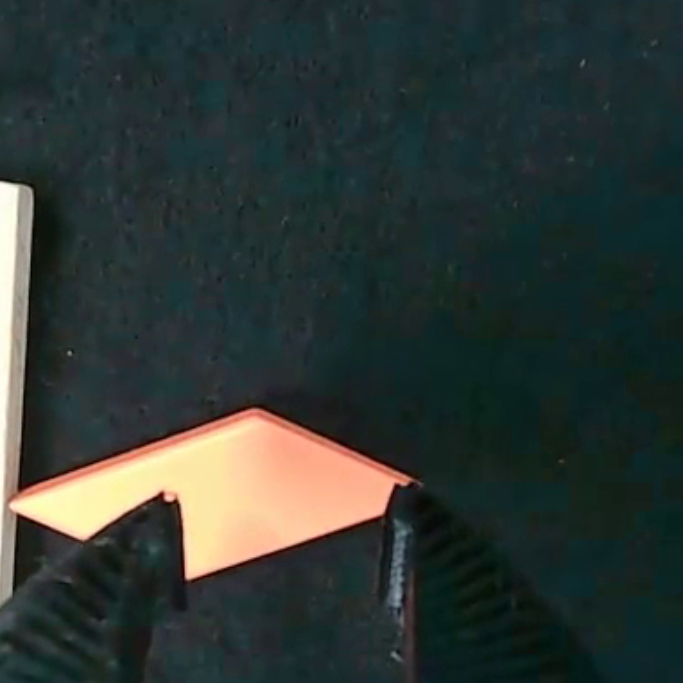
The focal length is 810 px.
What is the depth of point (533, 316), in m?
0.145
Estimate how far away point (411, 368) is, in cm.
14.8
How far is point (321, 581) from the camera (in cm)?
15.8
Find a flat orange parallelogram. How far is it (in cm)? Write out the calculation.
Position in the image: (237, 465)
Endpoints: (190, 430), (236, 564)
Size in pixels = sqrt((236 - 190)**2 + (564 - 430)**2) = 142 px
Physical size ~ 2.7 cm
Distance from the camera = focal length * physical size / size in pixels = 810 * 2.7 / 142 = 15.4 cm
